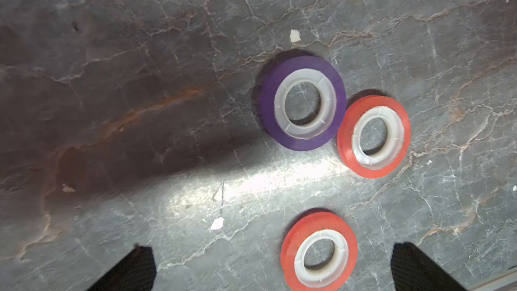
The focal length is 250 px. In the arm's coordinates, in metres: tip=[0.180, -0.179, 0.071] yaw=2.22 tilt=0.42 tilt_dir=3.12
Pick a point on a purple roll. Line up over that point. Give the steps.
Purple roll: pixel (304, 68)
Where the gripper would land: (246, 187)
Gap right in the image ≈ 0.034 m
Gap up in the image ≈ 0.067 m
Image right, in the arm's axes = (cos(yaw), sin(yaw)) = (cos(2.22), sin(2.22)) = (-0.605, 0.797)
Image up, in the arm's axes = (-sin(yaw), cos(yaw)) = (-0.797, -0.605)
Move = gap right · image right + gap up · image up = 0.034 · (-0.605, 0.797) + 0.067 · (-0.797, -0.605) = (-0.074, -0.013) m
Target = tip + move = (0.180, -0.179) + (-0.074, -0.013) = (0.106, -0.192) m
Length of the move = √((-0.074)² + (-0.013)²) = 0.075 m
Lined up already (within 0.02 m)? 0.075 ≥ 0.02, so no
